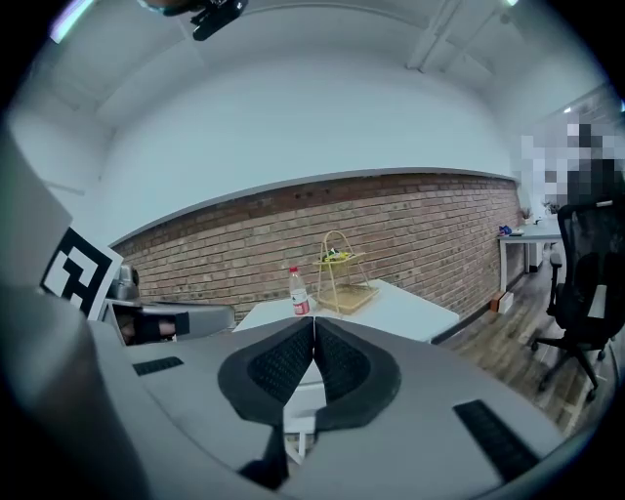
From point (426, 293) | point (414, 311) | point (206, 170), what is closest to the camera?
point (414, 311)

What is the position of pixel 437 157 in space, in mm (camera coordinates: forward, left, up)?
(802, -915, 659)

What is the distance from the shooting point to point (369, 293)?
2.041 feet

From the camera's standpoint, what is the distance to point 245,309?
88.7cm

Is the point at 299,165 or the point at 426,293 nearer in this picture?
the point at 299,165

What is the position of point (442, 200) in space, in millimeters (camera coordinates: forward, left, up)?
(937, -1033, 370)

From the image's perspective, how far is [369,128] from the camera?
2.586 ft

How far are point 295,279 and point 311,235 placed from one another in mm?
395

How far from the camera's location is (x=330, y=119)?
781 mm

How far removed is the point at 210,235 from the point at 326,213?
0.797 meters

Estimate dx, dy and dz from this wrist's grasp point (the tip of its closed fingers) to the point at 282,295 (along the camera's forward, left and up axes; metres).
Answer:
(0.789, 0.189, -0.253)

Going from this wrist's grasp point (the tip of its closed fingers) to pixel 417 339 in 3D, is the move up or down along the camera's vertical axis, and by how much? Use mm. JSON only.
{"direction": "down", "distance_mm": 196}

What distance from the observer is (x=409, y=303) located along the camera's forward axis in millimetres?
503

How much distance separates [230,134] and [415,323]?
53.61 inches

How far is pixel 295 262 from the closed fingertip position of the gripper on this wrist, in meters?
0.805

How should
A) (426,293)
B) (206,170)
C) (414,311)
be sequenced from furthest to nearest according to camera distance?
(426,293) > (206,170) > (414,311)

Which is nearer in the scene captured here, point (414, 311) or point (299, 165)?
point (414, 311)

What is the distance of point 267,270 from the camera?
2.943 feet

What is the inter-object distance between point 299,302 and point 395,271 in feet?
2.313

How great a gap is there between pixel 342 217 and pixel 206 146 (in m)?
1.041

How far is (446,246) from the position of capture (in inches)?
36.80

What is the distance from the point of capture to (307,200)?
35.81 inches

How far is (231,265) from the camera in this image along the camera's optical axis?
2.922ft

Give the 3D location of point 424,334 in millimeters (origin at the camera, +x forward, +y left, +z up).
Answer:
(317, -305, -242)

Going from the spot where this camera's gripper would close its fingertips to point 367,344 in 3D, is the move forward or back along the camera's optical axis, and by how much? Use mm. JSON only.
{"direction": "back", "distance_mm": 40}

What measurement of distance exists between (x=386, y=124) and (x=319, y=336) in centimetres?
125.0
